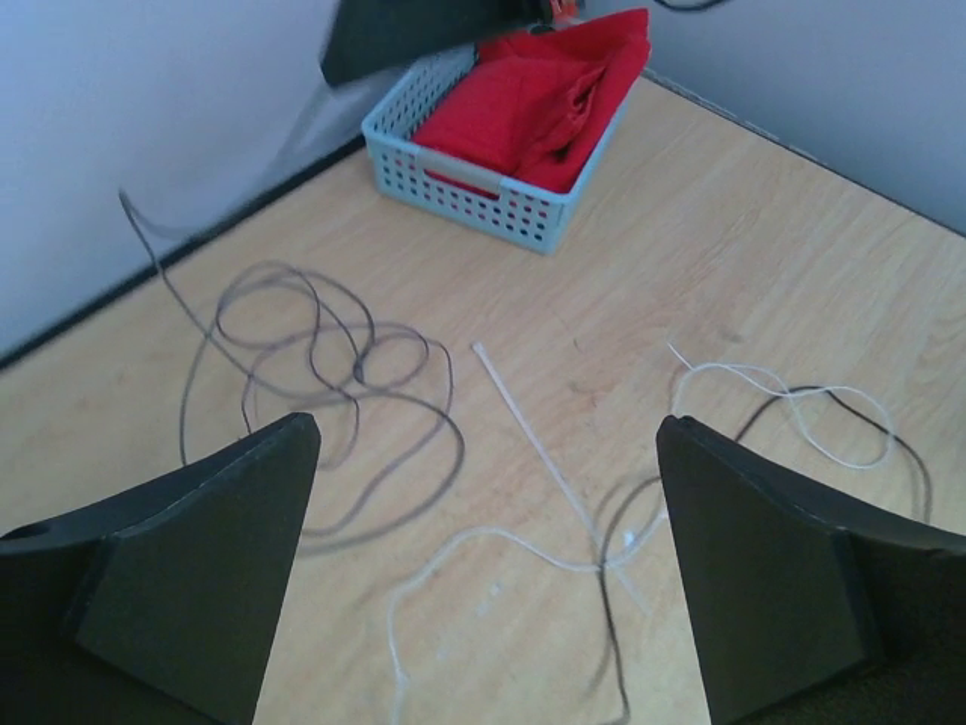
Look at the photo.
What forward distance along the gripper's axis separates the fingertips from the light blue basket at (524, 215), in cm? It's 37.0cm.
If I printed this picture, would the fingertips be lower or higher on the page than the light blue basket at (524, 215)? The fingertips are lower in the picture.
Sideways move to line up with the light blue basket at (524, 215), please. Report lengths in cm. 4.4cm right or so.
